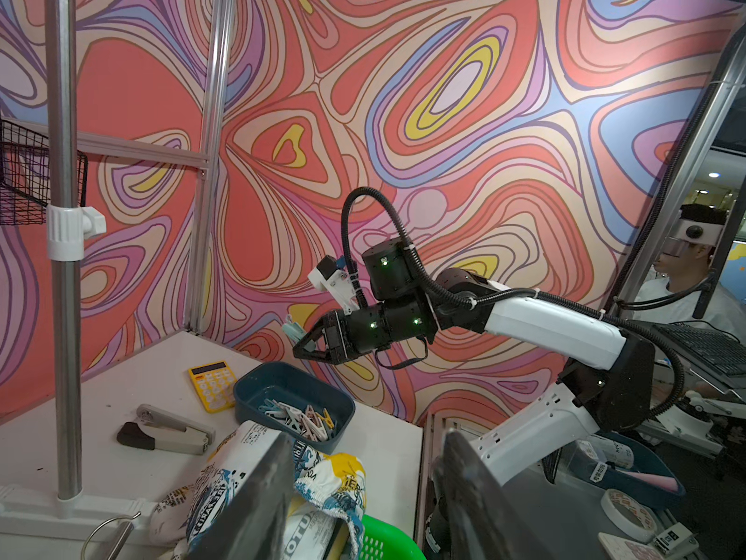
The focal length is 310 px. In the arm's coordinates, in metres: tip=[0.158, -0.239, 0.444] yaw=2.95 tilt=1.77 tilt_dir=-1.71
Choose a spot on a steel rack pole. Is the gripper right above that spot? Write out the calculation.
Steel rack pole: at (66, 339)
Going straight down, the gripper lands: below the image
Error right in the image ≈ -0.301 m
Error up in the image ≈ 0.235 m
Image right, in the arm's axes = (cos(yaw), sin(yaw)) = (cos(2.95), sin(2.95)) = (-0.982, 0.190)
Image up, in the arm's axes = (-sin(yaw), cos(yaw)) = (-0.190, -0.982)
Move = error right × image right + error up × image up = -0.301 × (-0.982, 0.190) + 0.235 × (-0.190, -0.982) = (0.251, -0.288) m
Goal = tip + move = (0.158, -0.239) + (0.251, -0.288) = (0.409, -0.527) m
Length of the move = √(0.251² + (-0.288)²) = 0.382 m
Lined up (within 0.02 m)? 0.382 ≥ 0.02, so no
